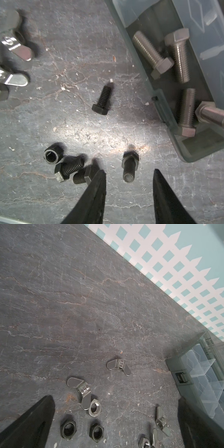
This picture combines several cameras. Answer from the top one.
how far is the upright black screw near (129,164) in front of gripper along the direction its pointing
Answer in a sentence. In the pointing direction, the distance still to close between the jaws and the upright black screw near (129,164) is 46 mm.
